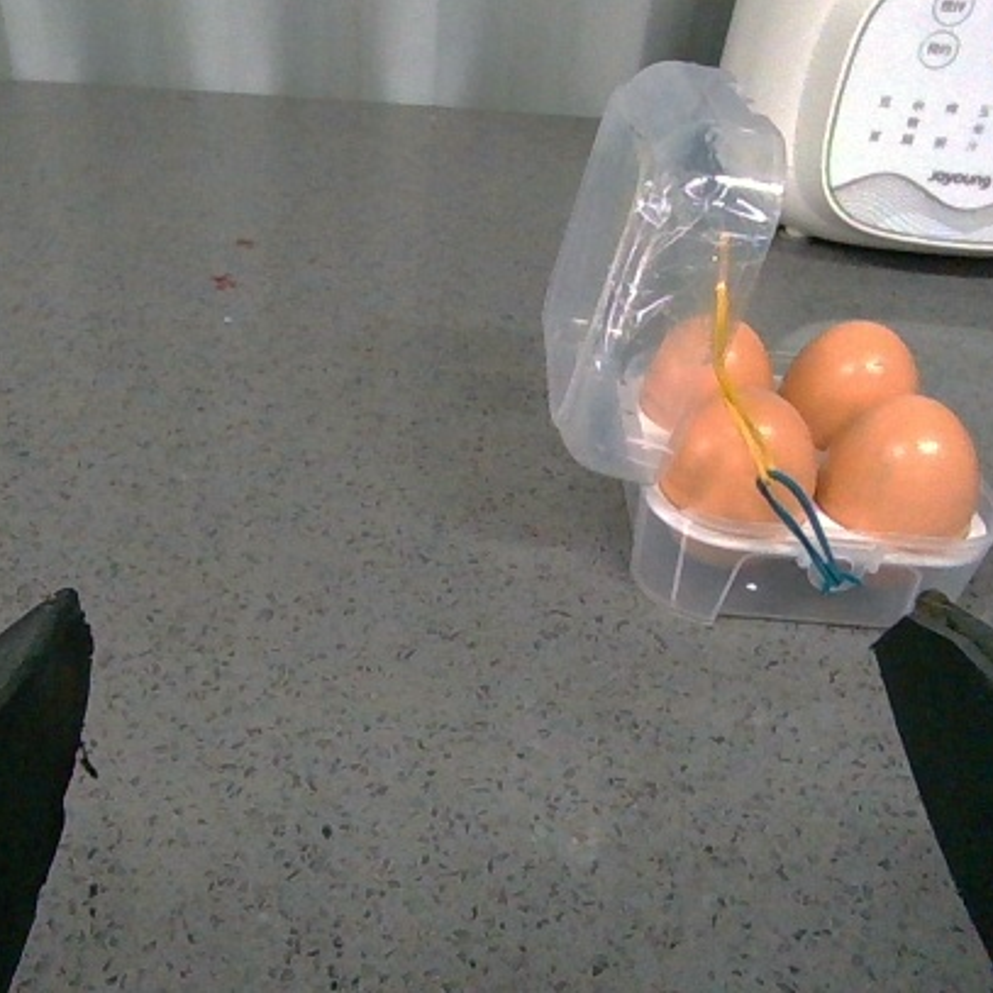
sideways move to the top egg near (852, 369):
5.1 in to the right
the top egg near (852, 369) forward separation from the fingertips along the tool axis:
7.3 in
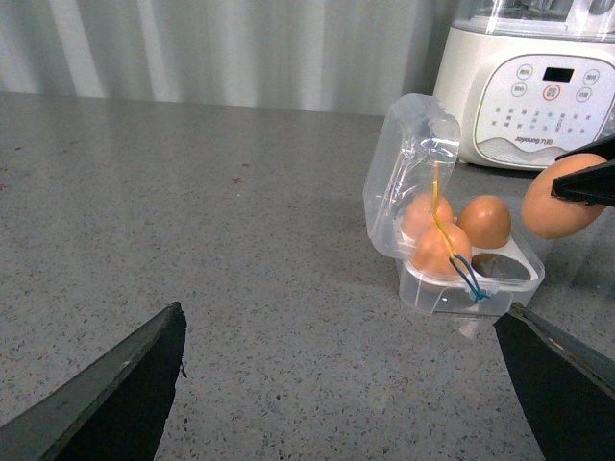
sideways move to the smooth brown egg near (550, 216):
5.8 in to the right
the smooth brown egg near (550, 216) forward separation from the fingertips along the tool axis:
5.5 in
